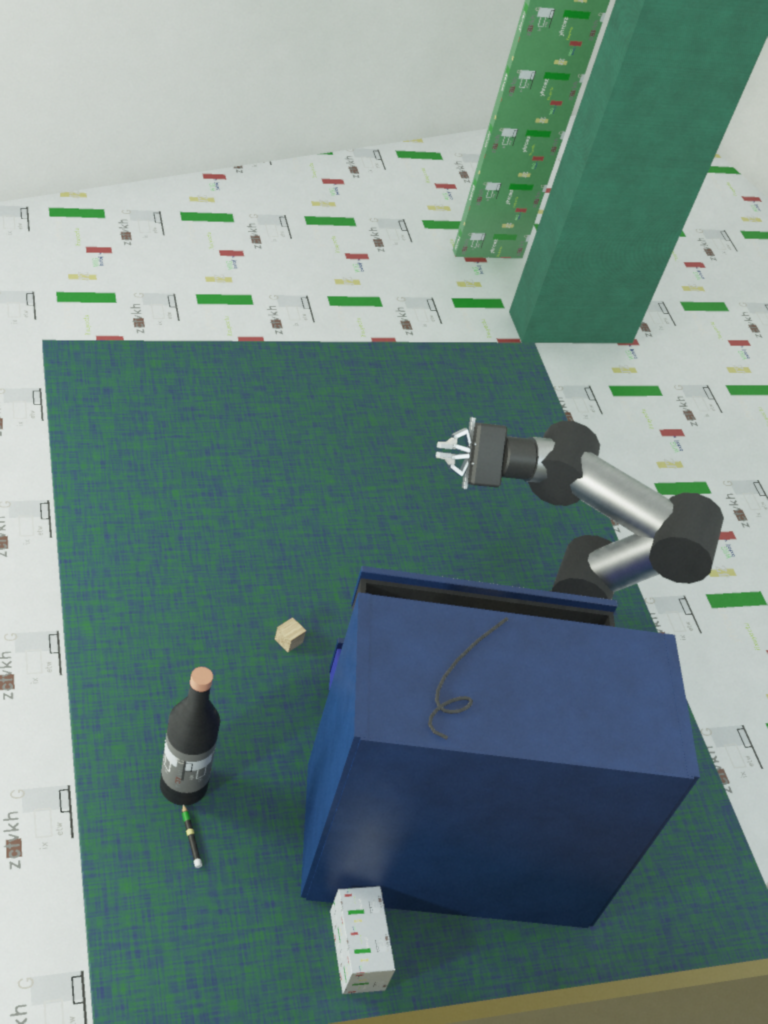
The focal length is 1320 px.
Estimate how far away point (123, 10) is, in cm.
370.8
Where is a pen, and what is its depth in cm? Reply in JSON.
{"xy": [191, 837], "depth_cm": 201.8}
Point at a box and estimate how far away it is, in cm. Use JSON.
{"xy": [362, 940], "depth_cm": 189.4}
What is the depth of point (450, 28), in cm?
436.7
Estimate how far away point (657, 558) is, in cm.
218.3
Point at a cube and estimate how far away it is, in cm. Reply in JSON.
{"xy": [290, 634], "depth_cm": 228.2}
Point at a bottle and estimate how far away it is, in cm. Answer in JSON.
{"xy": [190, 743], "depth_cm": 193.0}
